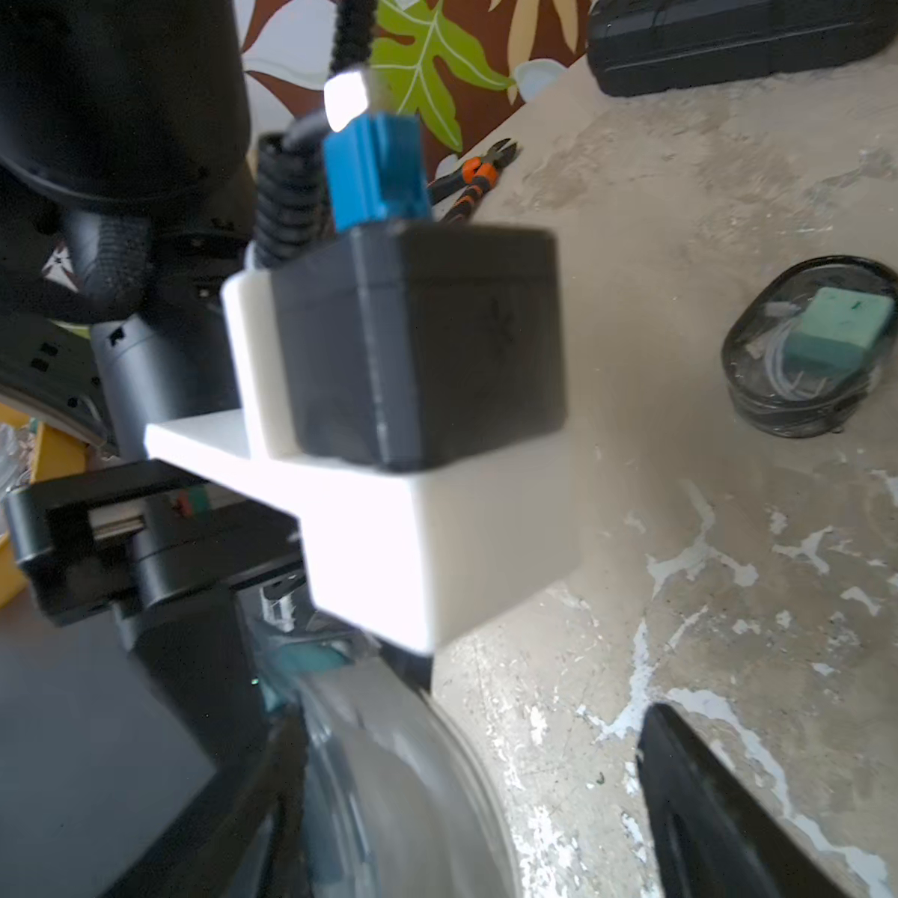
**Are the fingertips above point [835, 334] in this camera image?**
no

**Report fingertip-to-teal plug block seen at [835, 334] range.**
30.8 centimeters

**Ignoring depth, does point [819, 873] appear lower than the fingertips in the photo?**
yes

